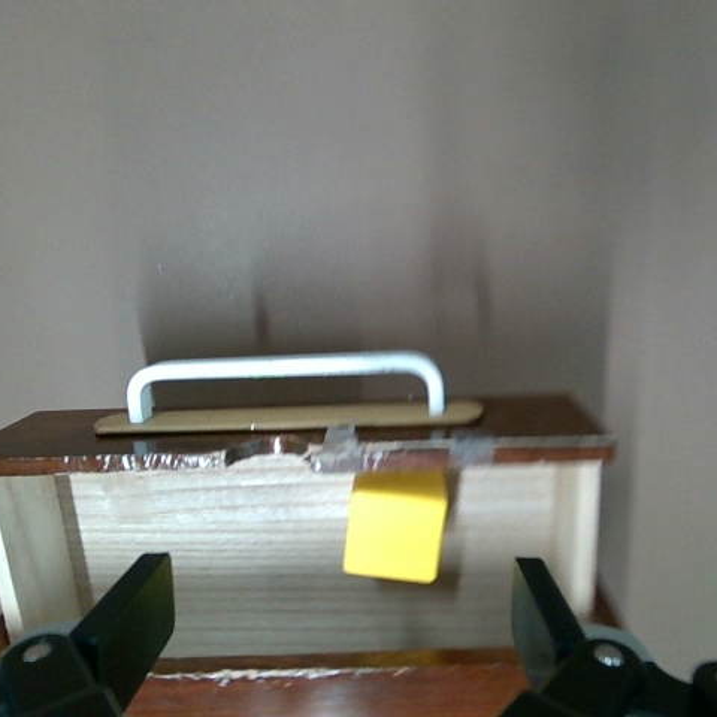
Vertical direction from the gripper's centerline to the white handle in wrist view ... Up
fingertips → the yellow block ... 14.1 cm
the white handle camera range ... 29.5 cm
sideways alignment to the white handle ... 0.6 cm right
